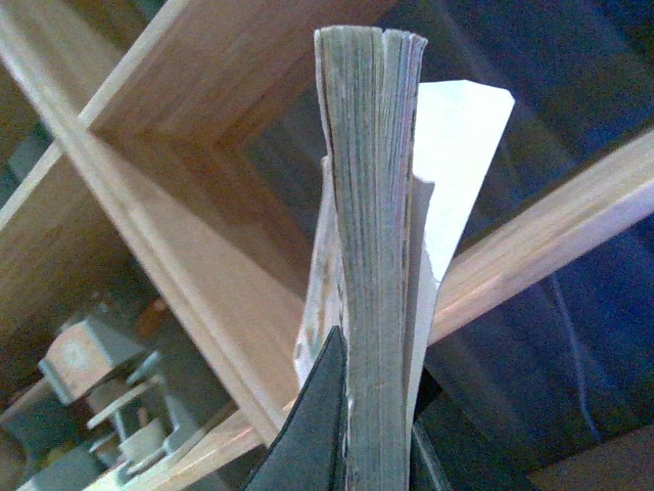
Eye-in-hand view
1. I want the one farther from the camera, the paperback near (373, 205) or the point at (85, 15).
The point at (85, 15)
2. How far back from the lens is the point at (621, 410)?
Approximately 59.3 cm
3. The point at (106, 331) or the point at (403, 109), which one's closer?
The point at (403, 109)
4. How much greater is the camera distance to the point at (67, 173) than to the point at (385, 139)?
Approximately 31.6 cm
